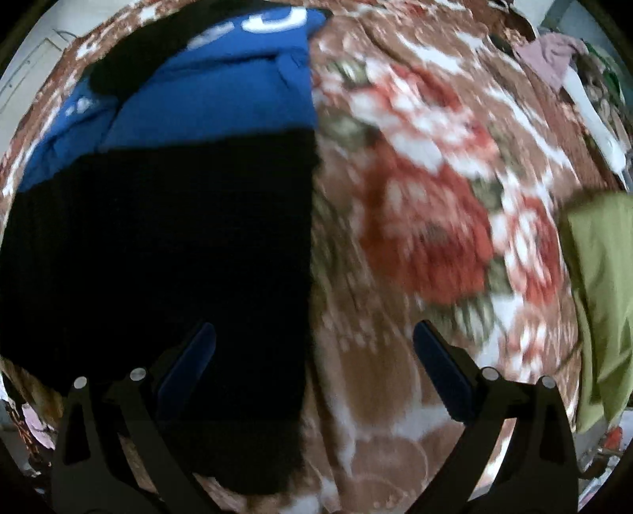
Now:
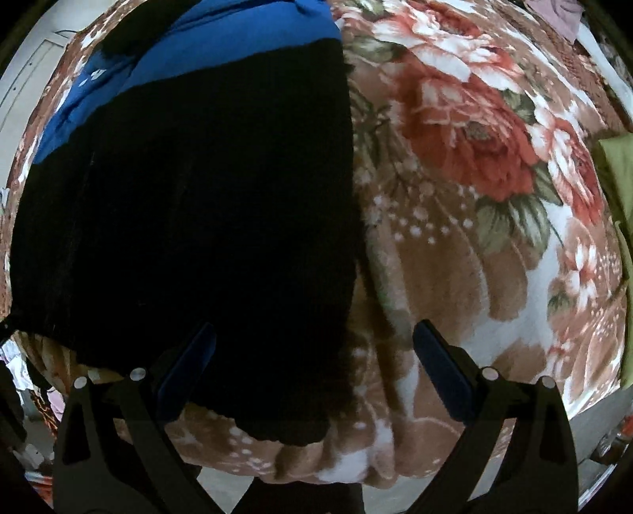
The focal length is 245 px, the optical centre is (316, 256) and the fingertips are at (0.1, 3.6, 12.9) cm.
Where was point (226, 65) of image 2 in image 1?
[204, 145]
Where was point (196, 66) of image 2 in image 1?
[174, 137]
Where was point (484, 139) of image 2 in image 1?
[440, 242]
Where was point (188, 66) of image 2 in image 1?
[167, 134]
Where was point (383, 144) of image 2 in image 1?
[340, 253]
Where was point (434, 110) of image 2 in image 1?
[395, 213]
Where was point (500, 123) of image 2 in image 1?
[461, 219]
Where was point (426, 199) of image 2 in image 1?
[372, 311]
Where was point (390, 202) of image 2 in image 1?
[339, 315]
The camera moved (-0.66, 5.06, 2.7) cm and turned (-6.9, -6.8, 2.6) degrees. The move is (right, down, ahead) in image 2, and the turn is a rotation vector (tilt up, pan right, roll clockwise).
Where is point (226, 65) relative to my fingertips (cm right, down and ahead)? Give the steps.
Same point in image 1: (204, 145)
Lens distortion: too large to triangulate
Depth ≈ 15.3 cm
Right of the camera ≈ -7.8 cm
Down from the camera ≈ -16.7 cm
Offset = (right, down, depth) - fingertips = (-7.8, -16.7, 15.3) - (0.1, 3.6, 12.9) = (-7.9, -20.3, 2.4) cm
Would closing now pinch that exact spot? no
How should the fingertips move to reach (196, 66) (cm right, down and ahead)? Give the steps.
Same point in image 1: (174, 137)
Lens distortion: too large to triangulate
Depth ≈ 15.7 cm
Right of the camera ≈ -11.4 cm
Down from the camera ≈ -18.1 cm
Offset = (right, down, depth) - fingertips = (-11.4, -18.1, 15.7) - (0.1, 3.6, 12.9) = (-11.5, -21.7, 2.8) cm
Would closing now pinch that exact spot? no
